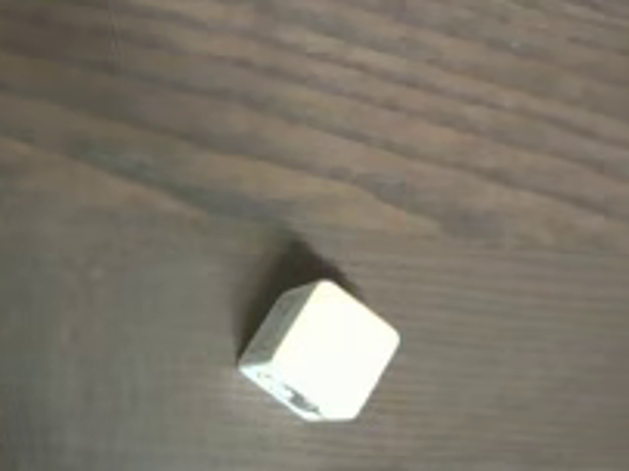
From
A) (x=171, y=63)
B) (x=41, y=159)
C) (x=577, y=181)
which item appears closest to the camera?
(x=41, y=159)

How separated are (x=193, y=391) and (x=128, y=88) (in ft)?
0.313

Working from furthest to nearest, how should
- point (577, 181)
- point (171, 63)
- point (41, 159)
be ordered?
point (577, 181) → point (171, 63) → point (41, 159)

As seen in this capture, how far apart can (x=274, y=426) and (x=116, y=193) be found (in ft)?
0.283

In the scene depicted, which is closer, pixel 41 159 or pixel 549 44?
pixel 41 159

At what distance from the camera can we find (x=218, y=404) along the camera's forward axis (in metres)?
0.303

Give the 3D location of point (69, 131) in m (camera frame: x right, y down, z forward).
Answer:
(-0.074, -0.031, 0.300)

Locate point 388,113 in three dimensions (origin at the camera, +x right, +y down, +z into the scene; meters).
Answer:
(0.024, -0.040, 0.346)

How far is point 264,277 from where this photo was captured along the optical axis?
1.040ft

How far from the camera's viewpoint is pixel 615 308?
369mm

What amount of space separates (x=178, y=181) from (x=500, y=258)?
0.381 ft

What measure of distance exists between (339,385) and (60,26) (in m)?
0.137

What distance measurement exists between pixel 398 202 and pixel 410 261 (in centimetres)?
2.0

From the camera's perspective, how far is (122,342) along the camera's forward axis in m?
0.295

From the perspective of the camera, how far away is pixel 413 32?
1.167 feet

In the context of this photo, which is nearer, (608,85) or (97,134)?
(97,134)

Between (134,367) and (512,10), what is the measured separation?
0.189 meters

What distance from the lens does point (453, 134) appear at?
35.5 centimetres

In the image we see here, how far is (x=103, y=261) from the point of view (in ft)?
0.974

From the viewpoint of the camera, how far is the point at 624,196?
0.379 m

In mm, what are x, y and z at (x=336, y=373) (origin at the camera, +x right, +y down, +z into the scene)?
(5, 40, 287)

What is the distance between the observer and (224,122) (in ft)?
1.053

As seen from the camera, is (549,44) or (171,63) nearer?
(171,63)
